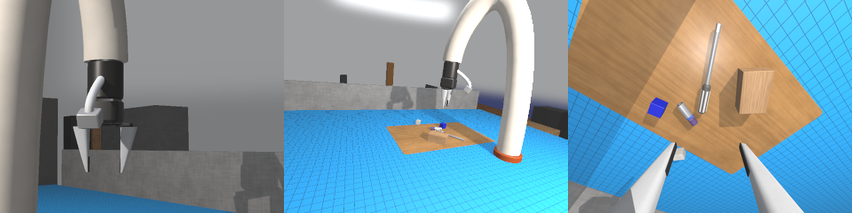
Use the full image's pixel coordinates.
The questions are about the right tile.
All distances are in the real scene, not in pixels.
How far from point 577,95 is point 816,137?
49.1 centimetres

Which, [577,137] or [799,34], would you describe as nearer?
[799,34]

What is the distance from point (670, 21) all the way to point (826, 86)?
27.9 cm

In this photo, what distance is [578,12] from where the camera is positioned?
15.1 cm

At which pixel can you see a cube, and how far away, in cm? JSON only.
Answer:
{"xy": [657, 107], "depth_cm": 19.3}

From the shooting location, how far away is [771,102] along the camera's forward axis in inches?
8.62

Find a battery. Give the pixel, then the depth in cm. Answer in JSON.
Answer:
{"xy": [687, 113], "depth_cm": 21.1}

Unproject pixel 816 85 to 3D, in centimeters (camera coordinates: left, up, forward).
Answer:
(-19.0, 3.8, 20.6)

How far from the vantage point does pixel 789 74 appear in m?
0.20

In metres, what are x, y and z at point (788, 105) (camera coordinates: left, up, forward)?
(-0.152, 0.003, 0.223)

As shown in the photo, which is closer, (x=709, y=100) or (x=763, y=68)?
(x=763, y=68)

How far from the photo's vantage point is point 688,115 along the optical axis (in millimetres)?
212

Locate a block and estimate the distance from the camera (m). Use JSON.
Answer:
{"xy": [753, 90], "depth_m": 0.174}

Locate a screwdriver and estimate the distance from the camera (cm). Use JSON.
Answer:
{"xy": [707, 86], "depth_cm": 18.8}

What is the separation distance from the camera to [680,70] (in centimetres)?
18.8

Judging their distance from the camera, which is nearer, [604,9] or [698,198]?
[604,9]

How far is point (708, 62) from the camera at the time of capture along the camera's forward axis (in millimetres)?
183

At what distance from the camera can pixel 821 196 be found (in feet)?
1.29

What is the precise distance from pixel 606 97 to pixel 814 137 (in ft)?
1.43

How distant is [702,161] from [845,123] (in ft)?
1.08

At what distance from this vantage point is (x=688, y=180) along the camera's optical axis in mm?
330
